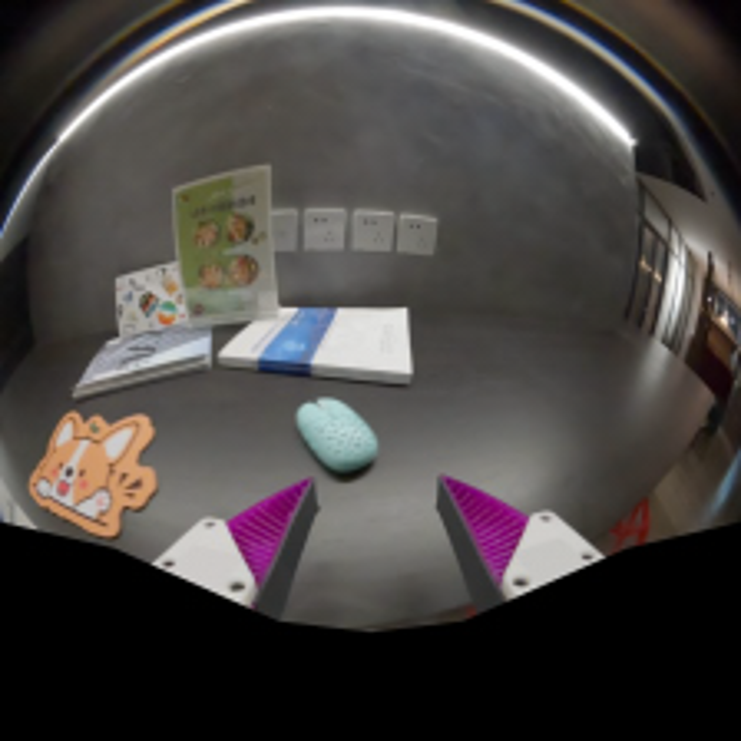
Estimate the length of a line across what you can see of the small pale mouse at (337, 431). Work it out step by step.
Physical size ≈ 5.6 cm
Edge pixels: (315, 454), (355, 415)
Size in the image = √((355 − 315)² + (454 − 415)²) = 56 px
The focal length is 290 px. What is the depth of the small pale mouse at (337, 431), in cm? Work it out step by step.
Distance from the camera = focal length × physical size / size in the image = 290 × 5.6 / 56 = 29.0 cm
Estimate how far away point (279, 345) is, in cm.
44.1
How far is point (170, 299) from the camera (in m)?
0.523
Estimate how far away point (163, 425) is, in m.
0.289
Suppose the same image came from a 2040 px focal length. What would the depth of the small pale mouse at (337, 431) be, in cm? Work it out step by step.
Distance from the camera = focal length × physical size / size in the image = 2040 × 5.6 / 56 = 204.0 cm
